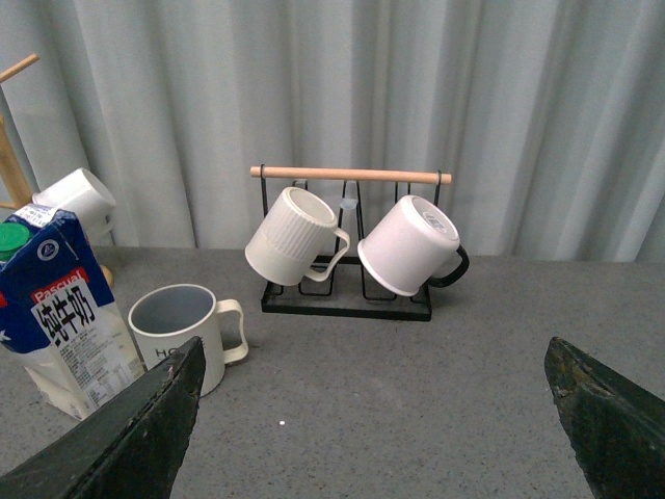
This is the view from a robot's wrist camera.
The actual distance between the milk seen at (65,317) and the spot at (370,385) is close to 29 centimetres.
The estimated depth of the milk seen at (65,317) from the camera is 32 centimetres.
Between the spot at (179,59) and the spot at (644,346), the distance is 72 centimetres.
